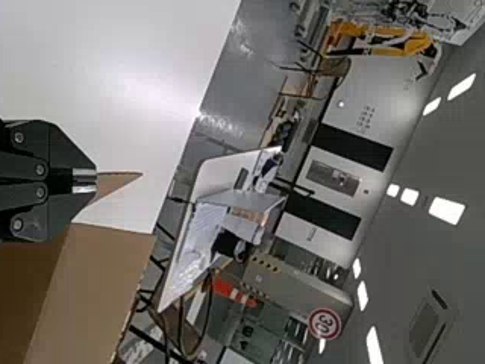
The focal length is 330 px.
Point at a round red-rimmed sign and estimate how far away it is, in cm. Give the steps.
Position in the image: (325, 322)
Opposite edges: (309, 323), (340, 323)
Apparent size = 340 - 309 = 31 px
Actual size: about 41.3 cm
Distance from the camera = focal length * actual size / apparent size = 330 * 41.3 / 31 = 439.6 cm
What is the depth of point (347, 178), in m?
9.821
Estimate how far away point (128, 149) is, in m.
0.468
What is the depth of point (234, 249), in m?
1.579
